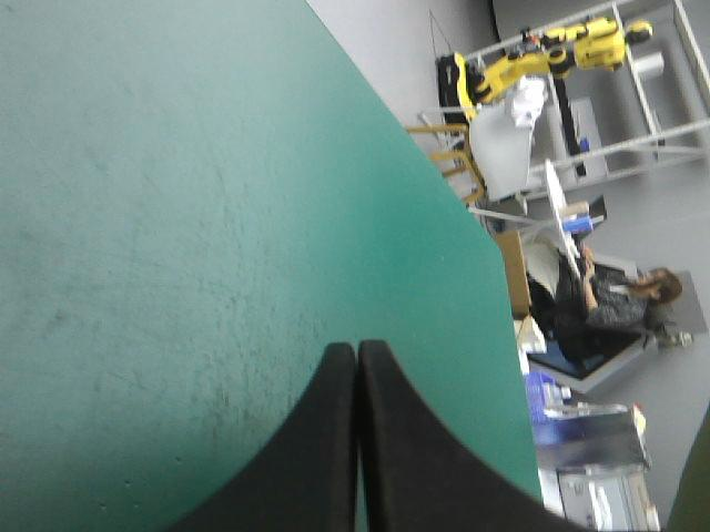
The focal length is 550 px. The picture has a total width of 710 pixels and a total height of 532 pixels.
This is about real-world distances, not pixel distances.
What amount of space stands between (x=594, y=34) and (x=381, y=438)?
18.662 feet

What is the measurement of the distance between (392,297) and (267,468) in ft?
1.58

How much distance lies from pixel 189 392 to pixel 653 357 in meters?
4.55

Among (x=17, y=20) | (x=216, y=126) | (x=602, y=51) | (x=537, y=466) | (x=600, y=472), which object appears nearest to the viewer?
(x=17, y=20)

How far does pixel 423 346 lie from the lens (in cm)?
58.8

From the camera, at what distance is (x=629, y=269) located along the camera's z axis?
153.20 inches

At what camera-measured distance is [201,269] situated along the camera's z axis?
1.041ft

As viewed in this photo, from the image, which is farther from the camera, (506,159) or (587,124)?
(587,124)

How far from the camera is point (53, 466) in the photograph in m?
0.22

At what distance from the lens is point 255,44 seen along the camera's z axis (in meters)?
0.44

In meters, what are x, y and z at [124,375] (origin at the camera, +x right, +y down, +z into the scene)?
(-0.104, 0.063, 0.255)

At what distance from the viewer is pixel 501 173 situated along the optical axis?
3214 mm

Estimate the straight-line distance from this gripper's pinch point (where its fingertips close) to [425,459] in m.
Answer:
0.05

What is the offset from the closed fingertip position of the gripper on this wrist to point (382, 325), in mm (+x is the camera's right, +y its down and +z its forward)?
(28, 50, 392)

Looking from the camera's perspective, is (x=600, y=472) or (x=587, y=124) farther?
(x=587, y=124)

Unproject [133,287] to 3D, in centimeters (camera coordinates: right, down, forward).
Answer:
(-10.7, 2.4, 27.2)

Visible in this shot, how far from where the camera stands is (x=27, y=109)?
0.806 feet

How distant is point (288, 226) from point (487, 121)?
3.05 m

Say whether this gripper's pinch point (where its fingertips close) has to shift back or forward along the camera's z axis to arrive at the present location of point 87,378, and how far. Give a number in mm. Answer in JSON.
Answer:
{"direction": "forward", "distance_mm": 118}

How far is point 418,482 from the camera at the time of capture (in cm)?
6.8

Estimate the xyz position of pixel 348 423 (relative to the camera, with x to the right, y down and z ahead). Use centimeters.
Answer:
(0.0, 2.9, 8.6)

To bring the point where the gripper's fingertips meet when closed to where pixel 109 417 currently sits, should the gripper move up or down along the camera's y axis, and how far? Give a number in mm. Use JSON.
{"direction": "down", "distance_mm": 47}

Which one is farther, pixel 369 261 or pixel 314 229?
pixel 369 261

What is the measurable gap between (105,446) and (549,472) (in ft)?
4.40

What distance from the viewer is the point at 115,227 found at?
27.1cm

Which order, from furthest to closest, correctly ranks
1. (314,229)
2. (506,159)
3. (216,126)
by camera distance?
(506,159) → (314,229) → (216,126)
